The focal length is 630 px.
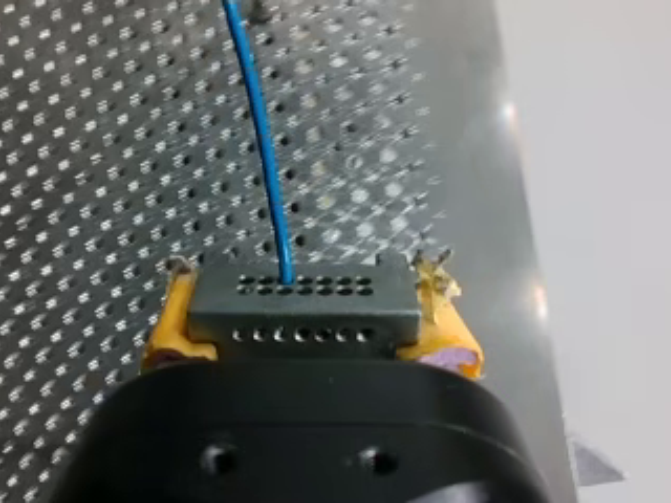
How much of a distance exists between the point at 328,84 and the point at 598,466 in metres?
0.27

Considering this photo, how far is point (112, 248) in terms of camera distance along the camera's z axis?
1.210ft

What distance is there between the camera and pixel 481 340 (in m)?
0.36

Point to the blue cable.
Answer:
(265, 137)

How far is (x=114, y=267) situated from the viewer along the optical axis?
14.51 inches

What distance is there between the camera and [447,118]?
1.202 feet

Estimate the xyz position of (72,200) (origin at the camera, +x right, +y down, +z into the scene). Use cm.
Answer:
(-15.9, -3.1, 37.4)

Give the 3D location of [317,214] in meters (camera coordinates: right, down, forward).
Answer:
(-0.010, -0.021, 0.367)

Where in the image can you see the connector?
(307,304)

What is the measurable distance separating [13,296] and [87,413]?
0.274ft

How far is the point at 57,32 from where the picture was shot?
1.226ft

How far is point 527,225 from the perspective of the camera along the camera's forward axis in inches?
14.28

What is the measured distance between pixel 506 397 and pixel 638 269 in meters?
0.10

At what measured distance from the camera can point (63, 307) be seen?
369 millimetres

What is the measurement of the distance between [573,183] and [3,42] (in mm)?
349

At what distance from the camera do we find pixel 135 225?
369 mm
